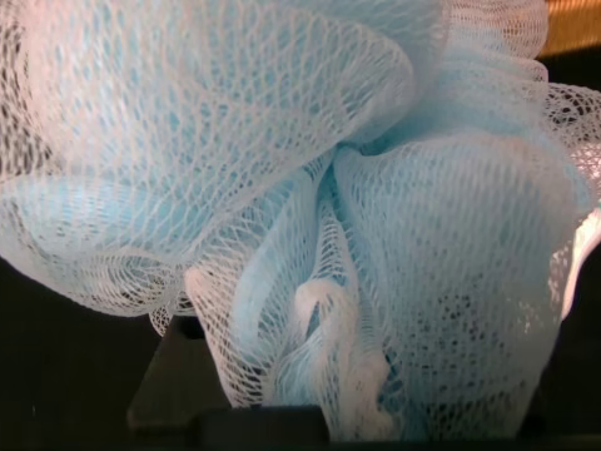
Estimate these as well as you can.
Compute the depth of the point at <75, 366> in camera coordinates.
Roughly 0.291 m.
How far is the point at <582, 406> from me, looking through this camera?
Roughly 0.277 m.
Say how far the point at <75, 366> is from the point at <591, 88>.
Roughly 0.422 m.
